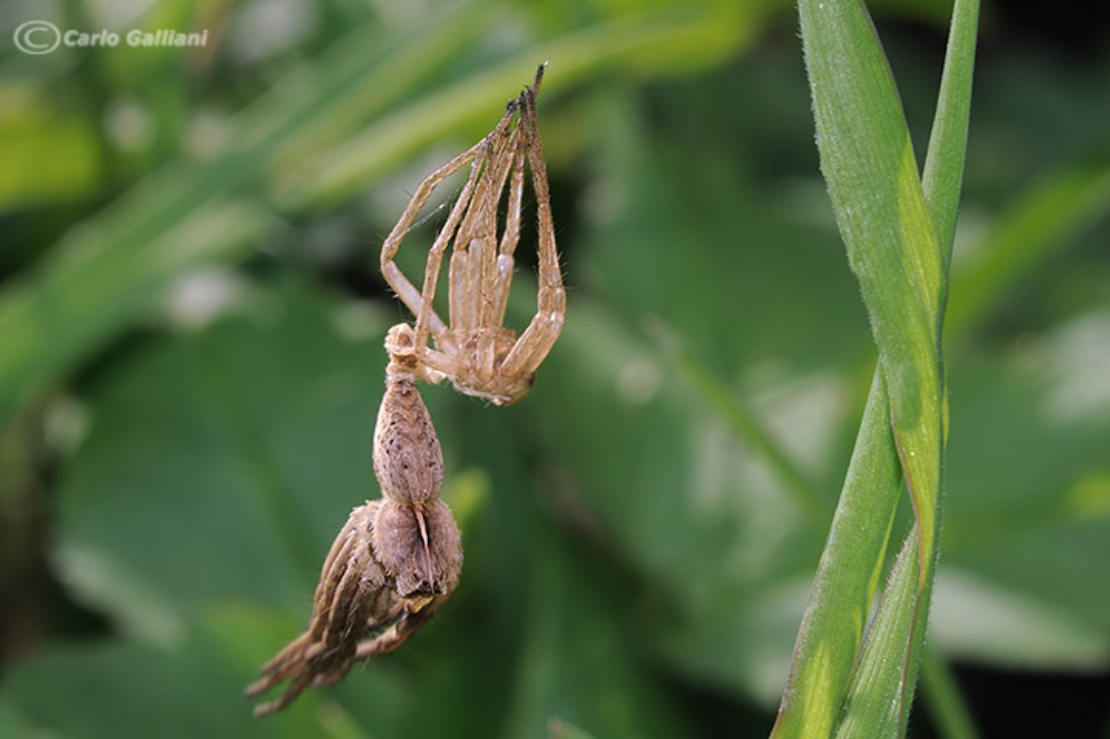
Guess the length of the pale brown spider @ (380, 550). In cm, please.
2.5
